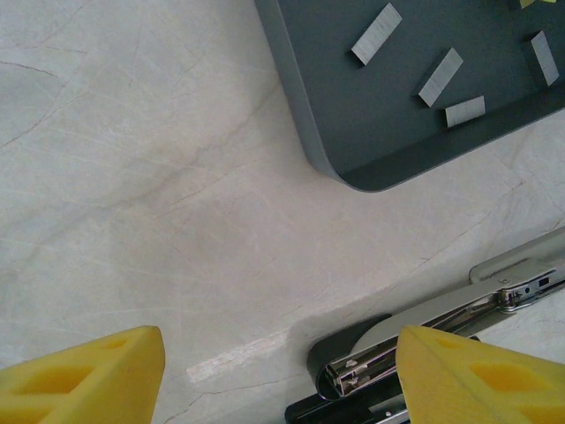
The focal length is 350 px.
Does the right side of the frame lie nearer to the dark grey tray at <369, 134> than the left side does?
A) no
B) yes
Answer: B
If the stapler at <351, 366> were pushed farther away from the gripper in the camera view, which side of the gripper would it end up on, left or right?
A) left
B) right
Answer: B
